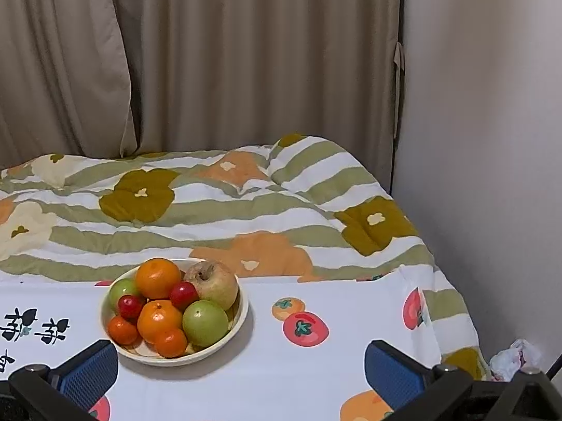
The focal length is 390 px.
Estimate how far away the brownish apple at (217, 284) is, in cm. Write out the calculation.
Physical span ≈ 7.2 cm
Endpoints: (187, 270), (237, 294)
Span in pixels = √((237 - 187)² + (294 - 270)²) = 55 px
Distance from the camera = focal length × physical span / span in pixels = 390 × 7.2 / 55 = 51.1 cm
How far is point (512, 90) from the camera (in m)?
0.70
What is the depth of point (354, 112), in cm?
143.9
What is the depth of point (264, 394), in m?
0.41
